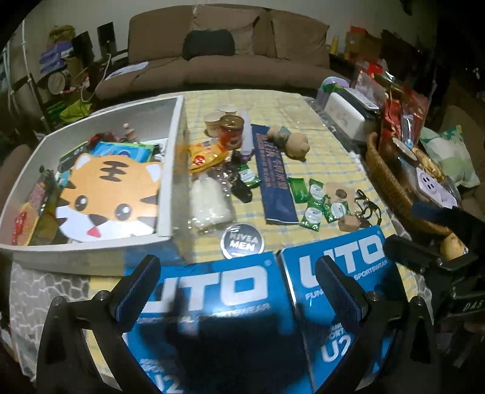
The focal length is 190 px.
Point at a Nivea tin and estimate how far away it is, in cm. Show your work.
Location: (242, 241)
Edge pixels: (220, 243), (262, 236)
Size in the image = √((262 - 220)² + (243 - 236)²) = 43 px
Physical size ≈ 5.7 cm
Distance from the camera = focal length × physical size / size in the image = 190 × 5.7 / 43 = 25.2 cm
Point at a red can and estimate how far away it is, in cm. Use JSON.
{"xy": [232, 130], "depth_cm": 33.9}
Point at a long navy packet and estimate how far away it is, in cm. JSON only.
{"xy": [273, 176], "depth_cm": 32.6}
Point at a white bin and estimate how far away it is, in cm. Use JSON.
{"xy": [170, 170], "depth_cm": 18.5}
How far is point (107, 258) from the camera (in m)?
0.149
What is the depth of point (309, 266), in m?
0.182
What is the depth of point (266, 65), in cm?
94.9
